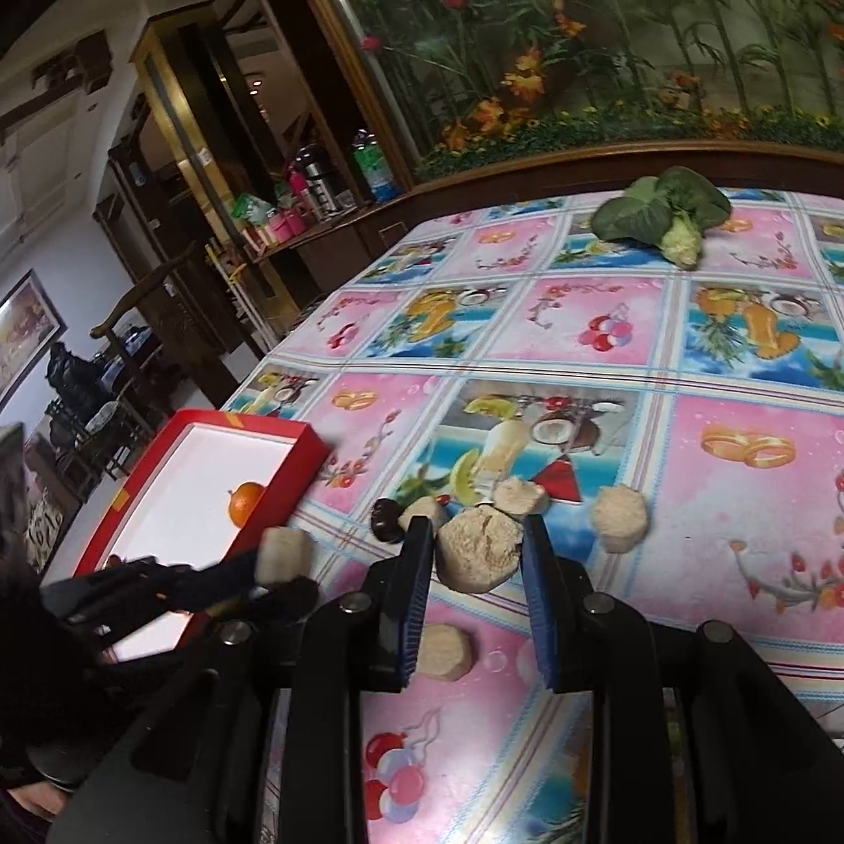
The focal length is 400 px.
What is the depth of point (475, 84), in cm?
94.1
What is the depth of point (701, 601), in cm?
13.3
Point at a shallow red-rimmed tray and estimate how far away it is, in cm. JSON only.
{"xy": [169, 511], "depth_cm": 29.5}
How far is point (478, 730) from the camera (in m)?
0.126
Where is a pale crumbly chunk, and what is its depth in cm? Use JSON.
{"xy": [479, 555], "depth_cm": 11.2}
